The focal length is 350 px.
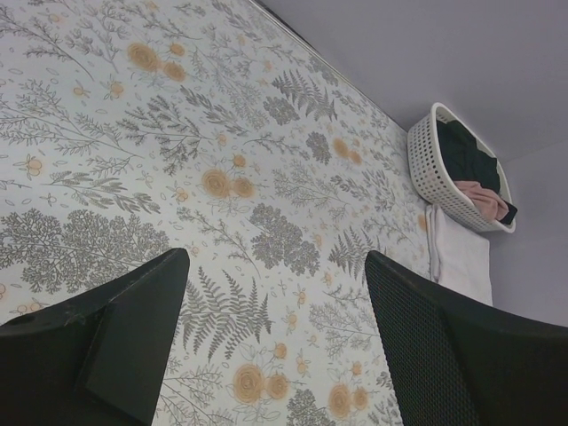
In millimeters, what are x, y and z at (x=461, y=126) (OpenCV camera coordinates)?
(423, -207, 794)

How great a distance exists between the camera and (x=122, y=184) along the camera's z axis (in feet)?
1.20

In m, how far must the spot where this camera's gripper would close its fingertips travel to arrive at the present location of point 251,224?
0.31

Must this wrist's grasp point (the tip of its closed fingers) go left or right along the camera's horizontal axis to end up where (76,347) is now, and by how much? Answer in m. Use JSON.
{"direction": "left", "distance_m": 0.039}

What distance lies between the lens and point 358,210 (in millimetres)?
612

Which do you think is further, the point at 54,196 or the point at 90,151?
the point at 90,151

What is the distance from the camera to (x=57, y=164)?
331mm

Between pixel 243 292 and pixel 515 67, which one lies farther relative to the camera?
pixel 515 67

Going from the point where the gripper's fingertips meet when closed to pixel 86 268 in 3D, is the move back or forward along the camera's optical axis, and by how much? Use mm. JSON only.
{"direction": "forward", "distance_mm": 170}

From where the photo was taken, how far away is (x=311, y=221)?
1.731ft

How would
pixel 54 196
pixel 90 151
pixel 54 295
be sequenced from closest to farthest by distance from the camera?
pixel 54 295 → pixel 54 196 → pixel 90 151

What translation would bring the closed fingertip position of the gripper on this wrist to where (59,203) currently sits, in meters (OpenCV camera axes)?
(-0.202, -0.030, 0.173)

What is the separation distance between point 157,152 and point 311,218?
0.798 ft

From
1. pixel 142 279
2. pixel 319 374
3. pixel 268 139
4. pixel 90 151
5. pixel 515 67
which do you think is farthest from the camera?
pixel 515 67

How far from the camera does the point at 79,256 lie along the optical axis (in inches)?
12.56

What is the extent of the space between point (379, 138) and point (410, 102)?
15.6 cm

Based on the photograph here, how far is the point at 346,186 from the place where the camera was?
0.61 metres

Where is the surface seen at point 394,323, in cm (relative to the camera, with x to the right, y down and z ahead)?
(3.8, 3.4, 11.1)

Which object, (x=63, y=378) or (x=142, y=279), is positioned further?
(x=142, y=279)

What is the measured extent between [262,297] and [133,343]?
34.0 cm

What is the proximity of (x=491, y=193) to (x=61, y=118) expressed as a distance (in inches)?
30.15

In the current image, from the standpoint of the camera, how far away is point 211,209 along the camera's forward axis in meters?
0.42

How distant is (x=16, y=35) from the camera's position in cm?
34.5

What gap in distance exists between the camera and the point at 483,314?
79 millimetres

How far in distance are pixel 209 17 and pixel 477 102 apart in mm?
613

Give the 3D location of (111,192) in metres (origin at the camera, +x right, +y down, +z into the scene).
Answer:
(-0.170, -0.025, 0.355)

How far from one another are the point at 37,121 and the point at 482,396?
40.0 centimetres
